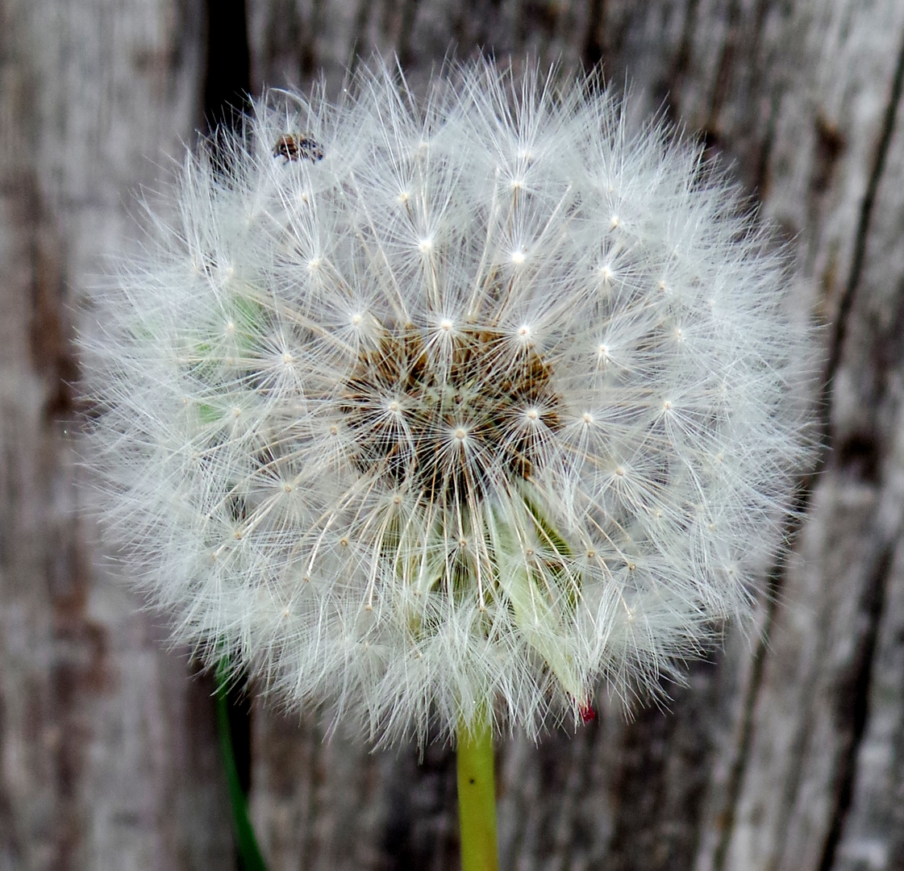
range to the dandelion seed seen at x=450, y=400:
73 millimetres
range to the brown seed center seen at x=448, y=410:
73 millimetres
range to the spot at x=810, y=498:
91 millimetres
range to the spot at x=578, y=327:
74 millimetres
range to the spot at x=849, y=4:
85 millimetres
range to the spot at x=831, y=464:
91 millimetres
